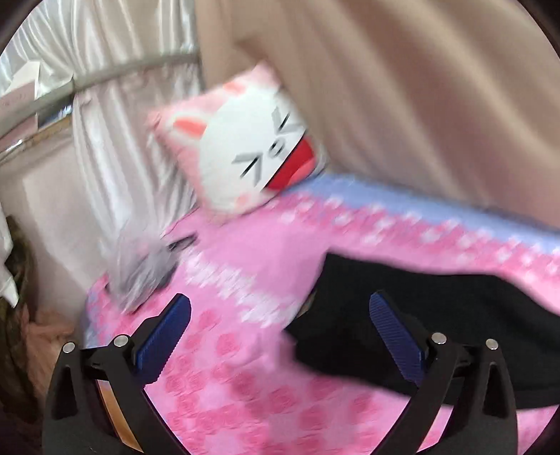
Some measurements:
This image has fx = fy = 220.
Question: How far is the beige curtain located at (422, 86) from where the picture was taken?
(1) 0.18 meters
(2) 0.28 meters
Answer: (2)

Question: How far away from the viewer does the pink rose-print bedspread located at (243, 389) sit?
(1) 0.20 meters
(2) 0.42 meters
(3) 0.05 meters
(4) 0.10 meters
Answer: (1)

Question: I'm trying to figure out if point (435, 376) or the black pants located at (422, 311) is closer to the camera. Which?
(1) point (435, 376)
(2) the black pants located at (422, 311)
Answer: (1)

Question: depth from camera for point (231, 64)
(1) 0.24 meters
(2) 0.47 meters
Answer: (2)

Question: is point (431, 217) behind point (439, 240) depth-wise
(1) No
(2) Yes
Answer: (2)

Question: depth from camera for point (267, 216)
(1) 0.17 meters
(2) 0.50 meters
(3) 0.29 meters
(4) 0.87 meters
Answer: (2)

